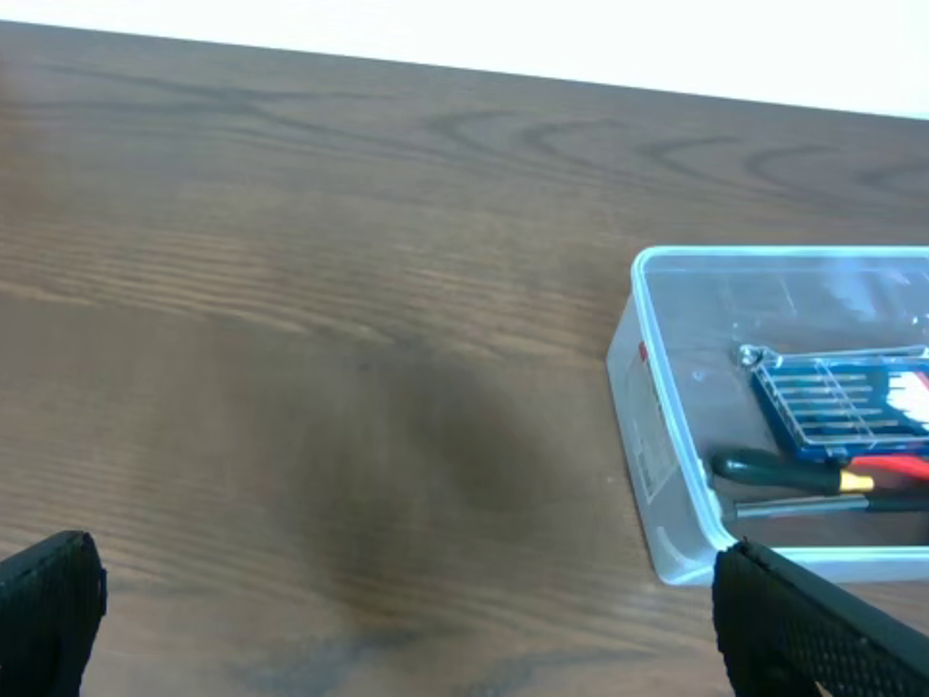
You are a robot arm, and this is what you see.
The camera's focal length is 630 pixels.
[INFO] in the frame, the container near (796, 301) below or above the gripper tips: above
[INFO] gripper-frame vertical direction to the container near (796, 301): down
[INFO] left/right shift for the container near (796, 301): right by 26.4 cm
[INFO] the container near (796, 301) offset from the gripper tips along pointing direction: 33.0 cm
